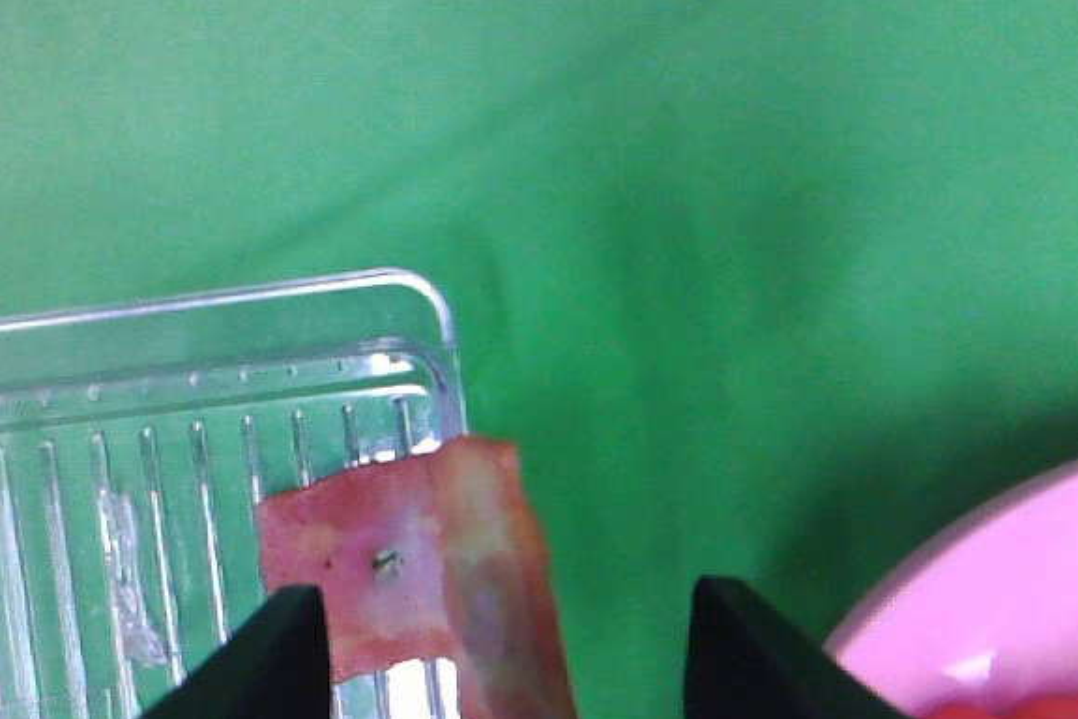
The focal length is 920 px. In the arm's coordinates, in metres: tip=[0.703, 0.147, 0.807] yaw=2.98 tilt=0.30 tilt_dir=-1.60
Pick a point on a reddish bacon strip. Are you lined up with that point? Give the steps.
Reddish bacon strip: pixel (422, 547)
Spot straight below the gripper: (502, 647)
Error right in the picture ≈ -0.019 m
Error up in the picture ≈ -0.004 m
Picture right, in the arm's axes = (cos(yaw), sin(yaw)) = (cos(2.98), sin(2.98)) = (-0.987, 0.161)
Picture up, in the arm's axes = (-sin(yaw), cos(yaw)) = (-0.161, -0.987)
Move = error right × picture right + error up × picture up = -0.019 × (-0.987, 0.161) + (-0.004) × (-0.161, -0.987) = (0.019, 0.001) m
New position = tip + move = (0.703, 0.147) + (0.019, 0.001) = (0.722, 0.148) m
Length of the move = √(0.019² + 0.001²) = 0.019 m
Lined up (within 0.02 m)? 0.019 < 0.02, so yes
